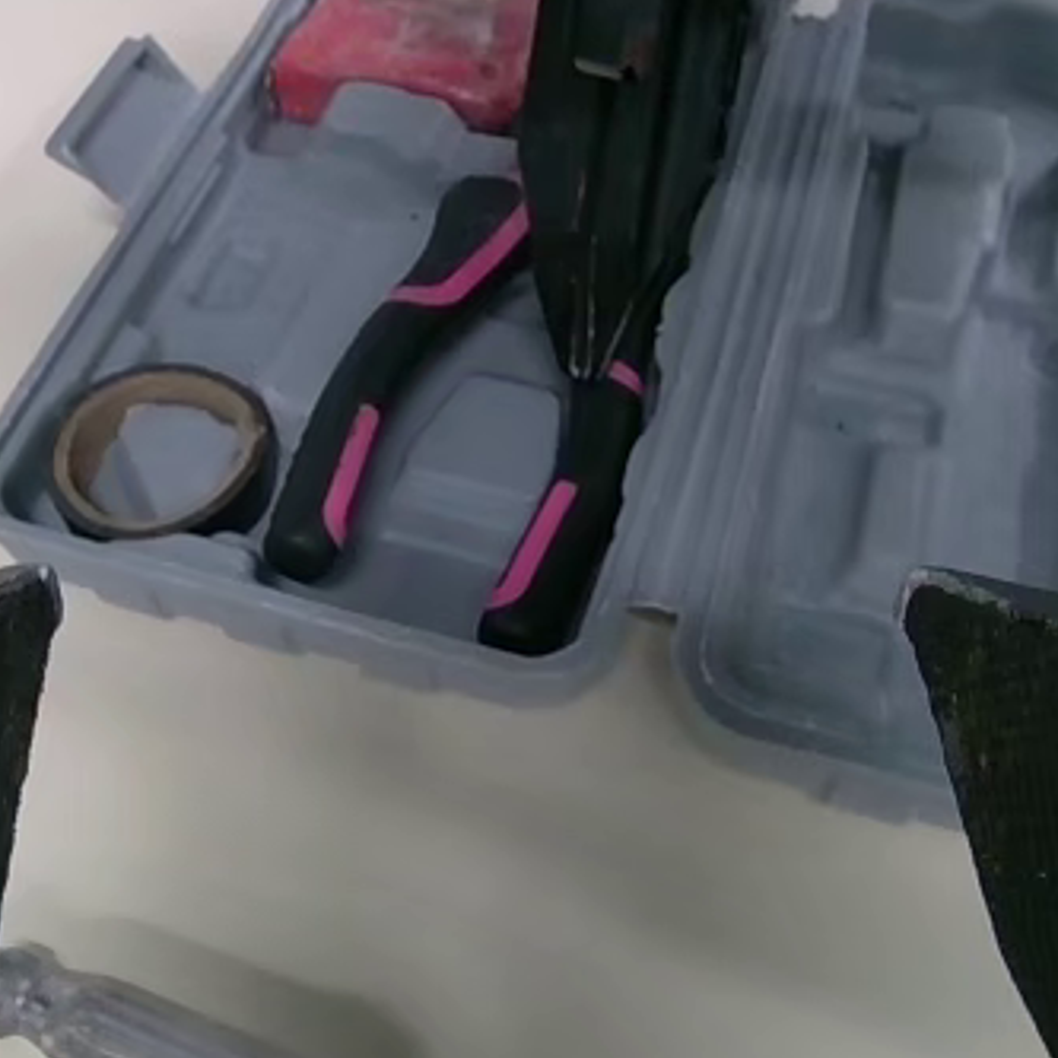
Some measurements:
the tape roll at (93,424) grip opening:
1.7 in
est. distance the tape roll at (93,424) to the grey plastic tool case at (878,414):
5.8 in
